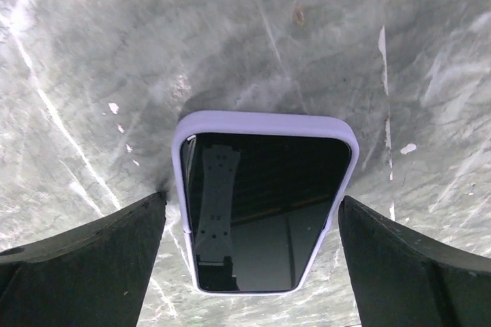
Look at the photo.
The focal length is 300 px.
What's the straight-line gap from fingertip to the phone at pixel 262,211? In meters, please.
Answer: 0.009 meters
